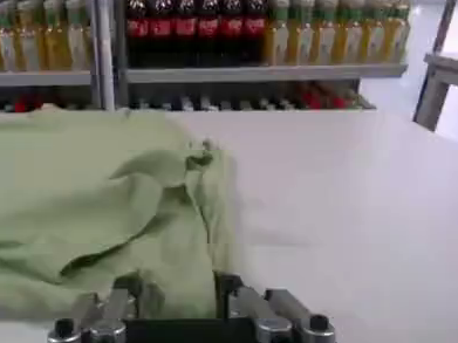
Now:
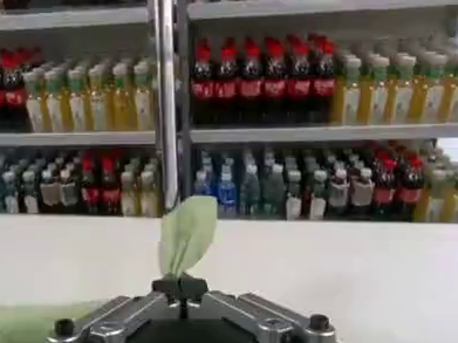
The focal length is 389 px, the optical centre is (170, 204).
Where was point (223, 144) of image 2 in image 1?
[159, 86]
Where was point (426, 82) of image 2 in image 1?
[347, 24]
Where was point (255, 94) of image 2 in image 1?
[190, 32]
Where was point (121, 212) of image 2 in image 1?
hidden
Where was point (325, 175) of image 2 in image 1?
hidden
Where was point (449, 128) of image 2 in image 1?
[366, 69]
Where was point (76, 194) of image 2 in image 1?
hidden
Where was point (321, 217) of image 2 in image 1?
hidden
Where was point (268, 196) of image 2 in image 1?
hidden
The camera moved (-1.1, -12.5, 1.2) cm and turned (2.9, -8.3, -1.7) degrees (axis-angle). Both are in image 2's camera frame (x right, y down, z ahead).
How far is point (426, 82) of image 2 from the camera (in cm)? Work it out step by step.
In image 1: (347, 24)
Lens distortion: too large to triangulate
Depth ≈ 110.1 cm
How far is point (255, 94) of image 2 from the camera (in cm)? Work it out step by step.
In image 1: (190, 32)
Lens distortion: small
With the camera's turn undone = (190, 32) rotated by (-2.9, 8.3, 1.7) degrees = (251, 54)
Disparity in y = 54 − 94 = -40 px
Pixels from centre = 54 − 204 = -150 px
Depth = (focal length × move down − pixels from centre × move ahead) / disparity = (389 × (-12.5) − (-150) × 1.2) / (-40) = (-4862.5 − (-180)) / (-40) = -4682.5 / (-40) = 117.1 cm
